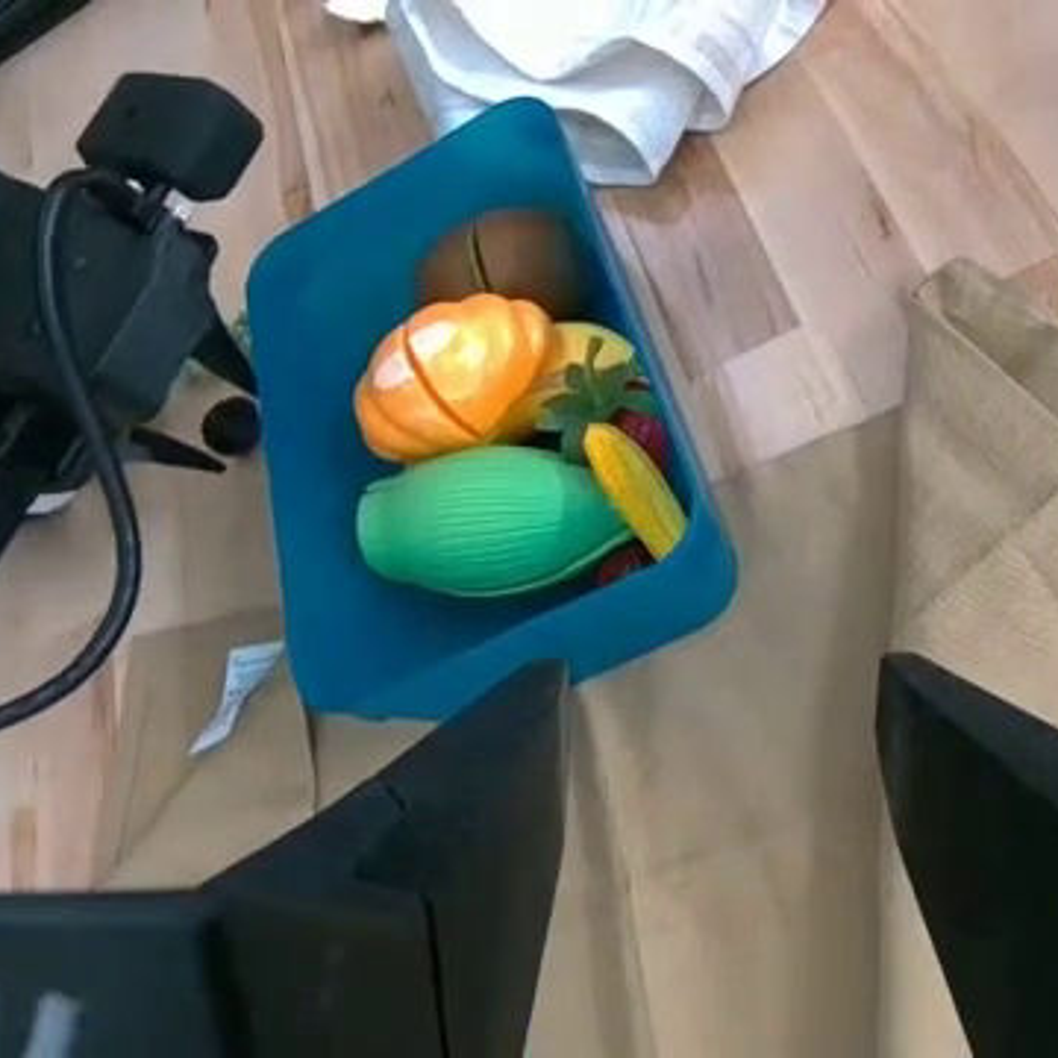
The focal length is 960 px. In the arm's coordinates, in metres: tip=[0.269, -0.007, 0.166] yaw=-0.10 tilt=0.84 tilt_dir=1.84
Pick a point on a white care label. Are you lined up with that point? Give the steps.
White care label: at (251, 662)
Where the gripper would land if lowered straight down: (927, 837)
Gap right in the picture ≈ -0.238 m
Gap up in the picture ≈ 0.070 m
Picture right, in the arm's axes = (cos(yaw), sin(yaw)) = (cos(-0.10), sin(-0.10)) = (0.995, -0.100)
Picture up, in the arm's axes = (-sin(yaw), cos(yaw)) = (0.100, 0.995)
Move = gap right × picture right + gap up × picture up = -0.238 × (0.995, -0.100) + 0.070 × (0.100, 0.995) = (-0.230, 0.093) m
New position = tip + move = (0.269, -0.007) + (-0.230, 0.093) = (0.039, 0.086) m
Distance to move = √((-0.230)² + 0.093²) = 0.248 m
Lined up (within 0.02 m)? 0.248 ≥ 0.02, so no
